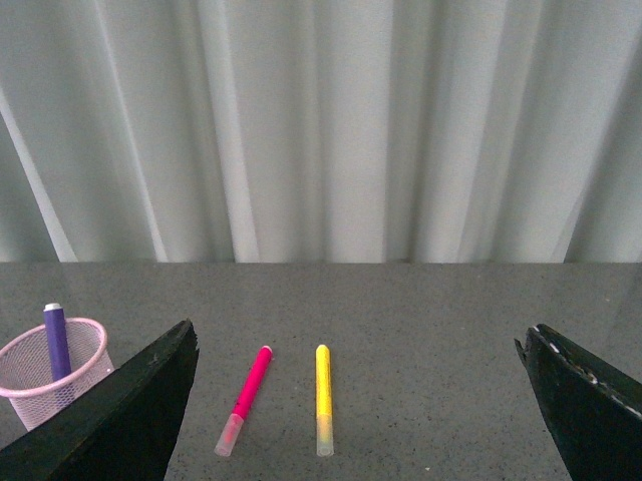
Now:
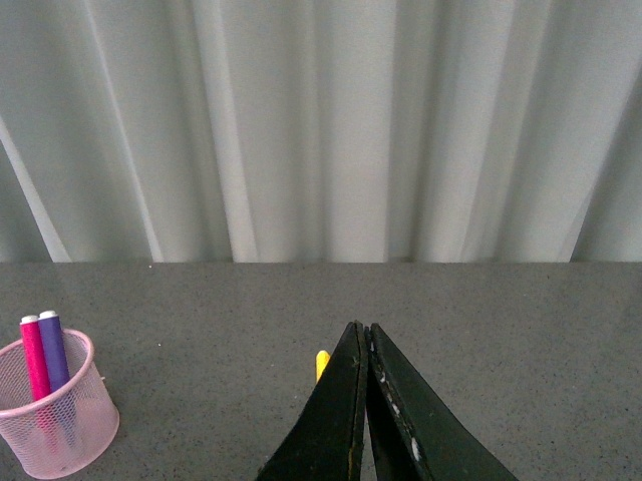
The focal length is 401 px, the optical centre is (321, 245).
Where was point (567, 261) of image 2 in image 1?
[560, 261]
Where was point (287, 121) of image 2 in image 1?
[288, 125]
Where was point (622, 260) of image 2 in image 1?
[615, 260]
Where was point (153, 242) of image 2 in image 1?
[158, 242]
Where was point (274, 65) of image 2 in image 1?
[276, 71]
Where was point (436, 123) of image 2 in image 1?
[432, 127]
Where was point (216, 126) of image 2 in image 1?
[220, 130]
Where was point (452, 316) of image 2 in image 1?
[448, 313]
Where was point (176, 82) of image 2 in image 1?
[182, 87]
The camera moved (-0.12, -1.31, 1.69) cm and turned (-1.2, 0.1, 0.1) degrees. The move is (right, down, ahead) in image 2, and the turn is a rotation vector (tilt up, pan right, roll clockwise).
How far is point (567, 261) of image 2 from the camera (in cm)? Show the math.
Same point in image 1: (560, 261)
Lens distortion: small
With the camera's turn undone = (560, 261) rotated by (1.2, -0.1, -0.1) degrees = (559, 252)
Disparity in y = 252 - 261 = -9 px, too small to triangulate
Estimated depth ≈ 63.9 cm
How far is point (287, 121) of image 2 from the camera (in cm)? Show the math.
Same point in image 1: (288, 125)
Lens distortion: small
With the camera's turn undone = (288, 125) rotated by (1.2, -0.1, -0.1) degrees = (287, 116)
Disparity in y = 116 - 121 = -5 px, too small to triangulate
Estimated depth ≈ 54.1 cm
